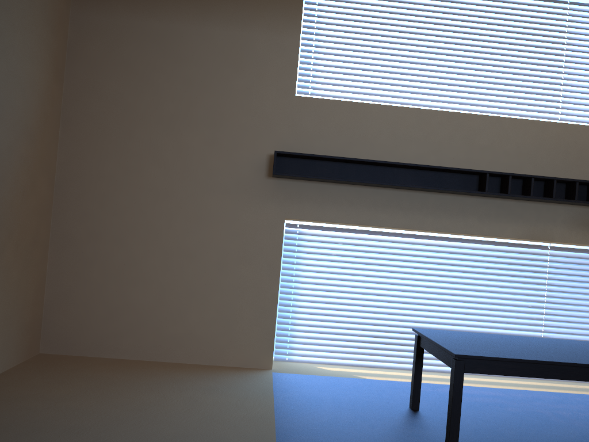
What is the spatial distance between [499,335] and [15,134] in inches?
157

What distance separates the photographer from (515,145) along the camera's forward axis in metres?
4.84

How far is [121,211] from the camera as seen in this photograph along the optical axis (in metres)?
4.62

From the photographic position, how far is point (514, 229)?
4.83 meters

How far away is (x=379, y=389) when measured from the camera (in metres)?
4.34

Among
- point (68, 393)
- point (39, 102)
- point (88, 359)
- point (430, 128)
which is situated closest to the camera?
point (68, 393)

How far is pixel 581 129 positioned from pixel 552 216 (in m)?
0.88

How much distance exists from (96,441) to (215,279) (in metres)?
2.02

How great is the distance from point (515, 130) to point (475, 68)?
827 millimetres

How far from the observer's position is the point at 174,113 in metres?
4.65

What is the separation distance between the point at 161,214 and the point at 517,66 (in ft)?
12.6

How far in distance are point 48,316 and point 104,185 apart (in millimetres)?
1280

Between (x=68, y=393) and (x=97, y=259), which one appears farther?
(x=97, y=259)

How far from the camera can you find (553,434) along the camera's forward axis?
3.58 metres

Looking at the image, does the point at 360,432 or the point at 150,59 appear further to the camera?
the point at 150,59

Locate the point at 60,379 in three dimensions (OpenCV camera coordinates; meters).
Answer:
(-1.77, 1.10, 3.87)

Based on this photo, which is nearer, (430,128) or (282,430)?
(282,430)

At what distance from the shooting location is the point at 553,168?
486cm

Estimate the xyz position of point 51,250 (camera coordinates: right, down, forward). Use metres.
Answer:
(-2.18, 0.15, 4.58)

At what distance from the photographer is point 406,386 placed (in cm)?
451

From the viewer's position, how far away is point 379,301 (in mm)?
5101

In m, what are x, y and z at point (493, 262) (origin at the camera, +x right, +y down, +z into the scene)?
(2.01, 0.29, 5.17)

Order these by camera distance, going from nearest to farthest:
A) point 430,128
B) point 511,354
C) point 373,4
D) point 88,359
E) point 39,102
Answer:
point 511,354
point 39,102
point 88,359
point 430,128
point 373,4
